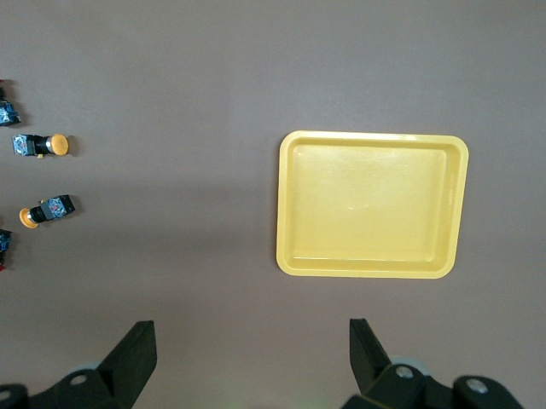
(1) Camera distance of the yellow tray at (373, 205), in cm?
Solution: About 62.0 cm
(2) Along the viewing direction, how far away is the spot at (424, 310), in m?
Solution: About 0.658 m
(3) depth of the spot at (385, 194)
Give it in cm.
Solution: About 61.7 cm
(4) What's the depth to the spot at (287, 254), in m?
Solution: About 0.621 m
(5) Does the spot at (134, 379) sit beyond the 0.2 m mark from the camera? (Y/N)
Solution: N
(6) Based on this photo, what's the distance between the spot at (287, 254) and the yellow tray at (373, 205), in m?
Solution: About 0.186 m
